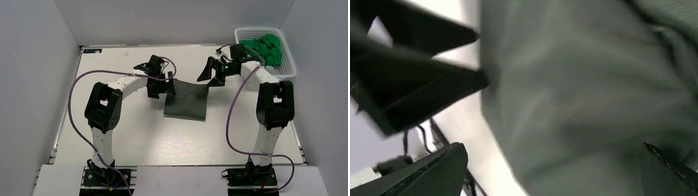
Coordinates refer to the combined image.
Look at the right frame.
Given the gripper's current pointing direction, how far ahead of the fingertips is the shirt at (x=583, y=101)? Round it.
3 centimetres
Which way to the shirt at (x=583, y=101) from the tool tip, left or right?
right
